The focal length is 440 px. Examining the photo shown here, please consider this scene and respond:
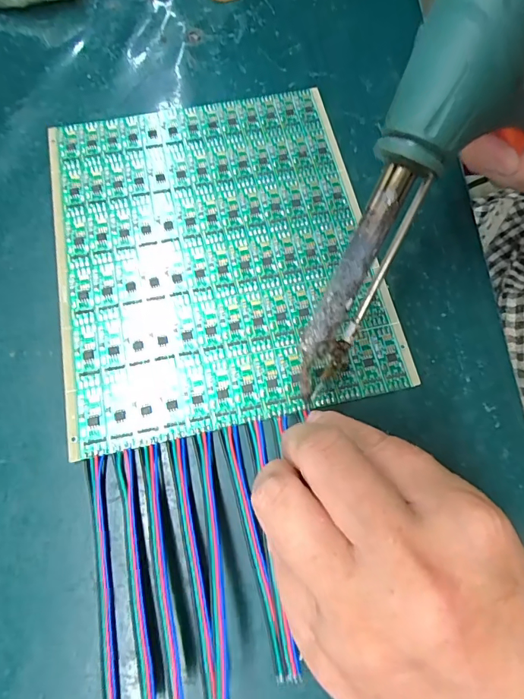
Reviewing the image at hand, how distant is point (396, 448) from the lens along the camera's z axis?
0.16 meters

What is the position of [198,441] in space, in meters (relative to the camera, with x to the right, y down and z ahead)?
(-0.029, 0.042, 0.207)

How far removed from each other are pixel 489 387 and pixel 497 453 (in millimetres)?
30

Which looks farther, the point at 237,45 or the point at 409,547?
the point at 237,45

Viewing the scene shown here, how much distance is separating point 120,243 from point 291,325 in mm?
103

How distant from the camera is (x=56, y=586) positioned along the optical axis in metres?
0.19

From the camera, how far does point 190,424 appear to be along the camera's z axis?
208 millimetres

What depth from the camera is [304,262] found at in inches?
9.15

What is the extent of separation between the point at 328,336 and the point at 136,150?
166 millimetres

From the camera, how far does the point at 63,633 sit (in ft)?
0.61

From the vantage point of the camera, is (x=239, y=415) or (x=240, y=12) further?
(x=240, y=12)

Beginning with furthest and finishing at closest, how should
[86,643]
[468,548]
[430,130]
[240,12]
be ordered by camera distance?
[240,12], [86,643], [430,130], [468,548]

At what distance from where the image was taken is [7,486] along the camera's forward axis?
20.2 cm

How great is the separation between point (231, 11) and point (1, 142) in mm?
175

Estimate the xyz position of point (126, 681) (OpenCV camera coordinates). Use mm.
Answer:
(-53, 128, 182)

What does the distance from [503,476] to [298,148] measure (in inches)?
8.02

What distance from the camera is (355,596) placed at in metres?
0.13

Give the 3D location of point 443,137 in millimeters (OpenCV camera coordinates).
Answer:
(65, -75, 151)

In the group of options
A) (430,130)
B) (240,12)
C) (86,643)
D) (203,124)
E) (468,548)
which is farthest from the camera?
(240,12)

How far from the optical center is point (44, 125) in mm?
257

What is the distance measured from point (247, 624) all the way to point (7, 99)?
313mm

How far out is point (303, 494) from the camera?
0.471 ft

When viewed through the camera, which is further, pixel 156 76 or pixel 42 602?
pixel 156 76
